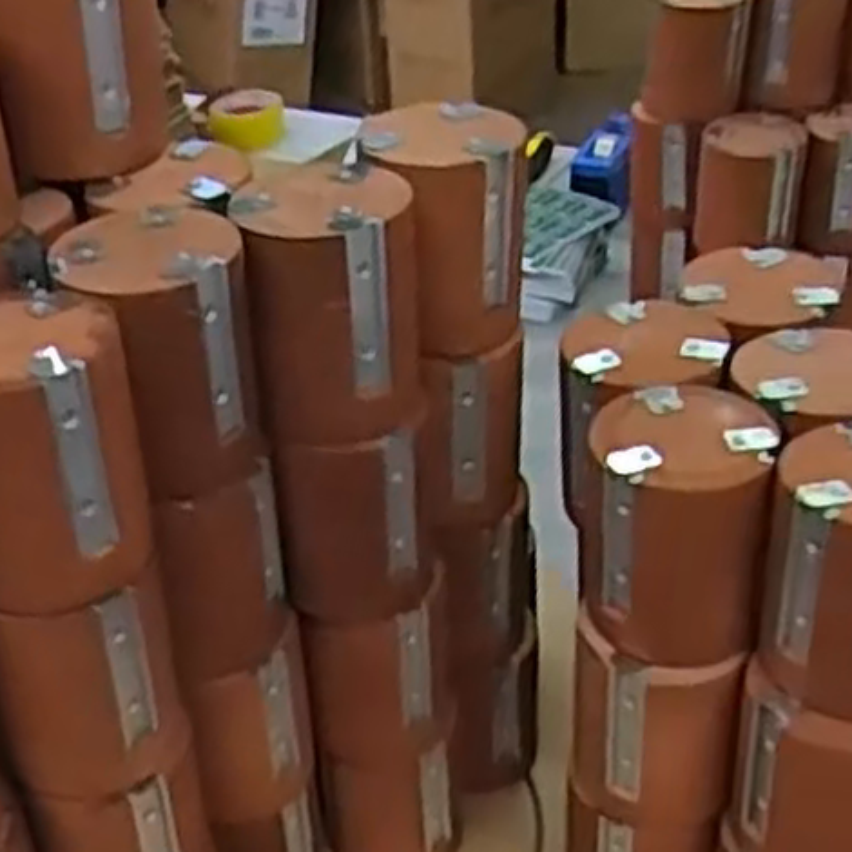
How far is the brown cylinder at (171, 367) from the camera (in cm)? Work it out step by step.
Edges: (121, 211), (246, 475)
Real size ≈ 12.4 cm
Apparent size = √((246 - 121)² + (475 - 211)²) = 292 px
Focal length ≈ 1300 px
Depth = focal length · real size / apparent size = 1300 · 12.4 / 292 = 55.2 cm
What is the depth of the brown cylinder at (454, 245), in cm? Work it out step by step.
Edges: (424, 102), (499, 345)
Real size ≈ 12.4 cm
Apparent size = √((499 - 424)² + (345 - 102)²) = 254 px
Depth = focal length · real size / apparent size = 1300 · 12.4 / 254 = 63.5 cm
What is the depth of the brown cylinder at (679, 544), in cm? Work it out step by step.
Edges: (679, 386), (679, 667)
Real size ≈ 12.6 cm
Apparent size = 667 - 386 = 281 px
Depth = focal length · real size / apparent size = 1300 · 12.6 / 281 = 58.3 cm
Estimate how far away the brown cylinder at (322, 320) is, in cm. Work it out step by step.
Edges: (313, 164), (340, 444)
Real size ≈ 12.3 cm
Apparent size = √((340 - 313)² + (444 - 164)²) = 281 px
Depth = focal length · real size / apparent size = 1300 · 12.3 / 281 = 56.9 cm
